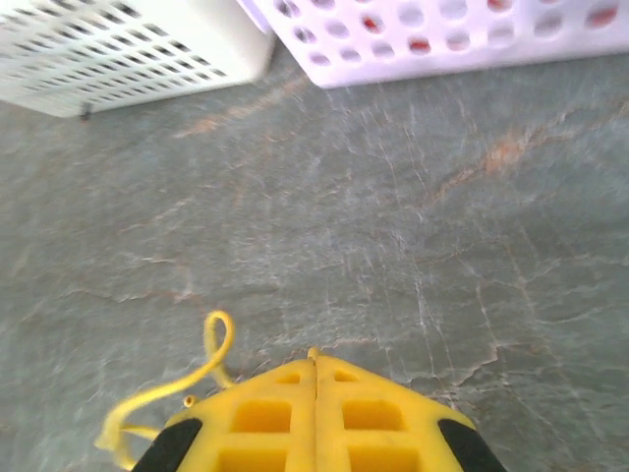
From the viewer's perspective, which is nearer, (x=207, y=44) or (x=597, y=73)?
(x=597, y=73)

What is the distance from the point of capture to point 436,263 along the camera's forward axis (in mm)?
145

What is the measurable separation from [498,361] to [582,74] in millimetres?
113

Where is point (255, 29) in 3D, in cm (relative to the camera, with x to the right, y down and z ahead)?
(-3.2, -10.1, 19.0)

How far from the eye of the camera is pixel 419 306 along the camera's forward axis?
5.62 inches

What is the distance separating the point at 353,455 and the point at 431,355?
8.7 centimetres

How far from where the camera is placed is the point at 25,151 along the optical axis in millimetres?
314

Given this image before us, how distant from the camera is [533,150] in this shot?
14.4 centimetres

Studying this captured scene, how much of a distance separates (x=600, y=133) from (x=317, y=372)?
5.20 inches

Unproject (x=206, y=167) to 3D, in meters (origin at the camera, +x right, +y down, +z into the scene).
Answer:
(-0.063, -0.037, 0.215)

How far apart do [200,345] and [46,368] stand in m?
0.11

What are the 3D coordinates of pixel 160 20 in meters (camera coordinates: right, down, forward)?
(-0.065, -0.088, 0.158)

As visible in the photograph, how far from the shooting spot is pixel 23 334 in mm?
236

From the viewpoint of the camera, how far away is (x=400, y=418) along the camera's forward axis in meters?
0.07

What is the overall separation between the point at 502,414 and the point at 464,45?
133 millimetres

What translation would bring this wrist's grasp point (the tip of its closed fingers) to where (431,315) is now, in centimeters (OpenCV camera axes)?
(4.1, -0.5, 4.6)

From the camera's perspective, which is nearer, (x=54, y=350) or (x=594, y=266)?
(x=594, y=266)

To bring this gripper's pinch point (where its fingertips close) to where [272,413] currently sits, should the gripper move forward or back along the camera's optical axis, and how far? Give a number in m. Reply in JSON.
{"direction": "back", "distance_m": 0.022}

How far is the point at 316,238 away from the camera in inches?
6.72

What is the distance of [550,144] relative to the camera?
142 millimetres

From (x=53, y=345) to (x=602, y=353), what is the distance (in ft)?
0.86

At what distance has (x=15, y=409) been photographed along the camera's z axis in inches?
8.49

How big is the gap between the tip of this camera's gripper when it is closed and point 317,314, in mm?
65

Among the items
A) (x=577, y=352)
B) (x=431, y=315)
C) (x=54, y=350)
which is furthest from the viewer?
(x=54, y=350)

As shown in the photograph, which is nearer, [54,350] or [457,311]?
[457,311]

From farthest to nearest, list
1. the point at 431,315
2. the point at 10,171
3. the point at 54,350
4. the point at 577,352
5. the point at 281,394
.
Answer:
the point at 10,171 > the point at 54,350 > the point at 431,315 > the point at 577,352 > the point at 281,394

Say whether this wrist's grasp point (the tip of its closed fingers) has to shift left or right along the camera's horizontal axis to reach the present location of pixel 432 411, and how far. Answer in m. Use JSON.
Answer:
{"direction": "right", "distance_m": 0.019}
